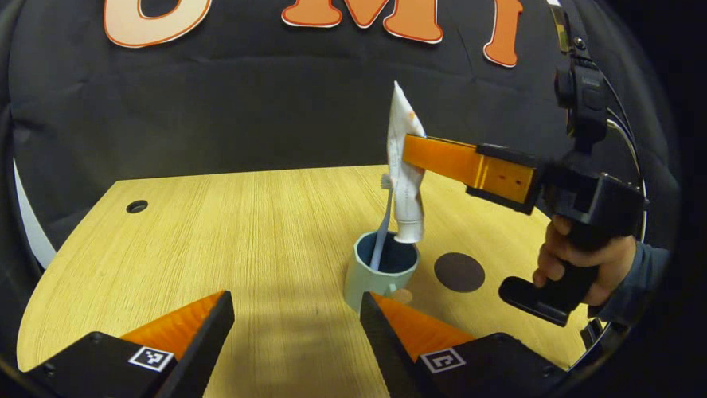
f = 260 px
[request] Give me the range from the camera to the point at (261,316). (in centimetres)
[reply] I'd estimate 29.1cm.
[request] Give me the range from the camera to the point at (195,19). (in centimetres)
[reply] I'd estimate 32.1cm.
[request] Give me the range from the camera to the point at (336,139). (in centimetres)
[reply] I'd estimate 60.8cm.
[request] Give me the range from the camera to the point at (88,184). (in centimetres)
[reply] I'd estimate 41.2cm.
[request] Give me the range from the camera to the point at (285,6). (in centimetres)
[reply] I'd estimate 37.4cm.
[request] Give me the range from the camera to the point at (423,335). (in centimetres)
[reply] I'd estimate 10.3cm.
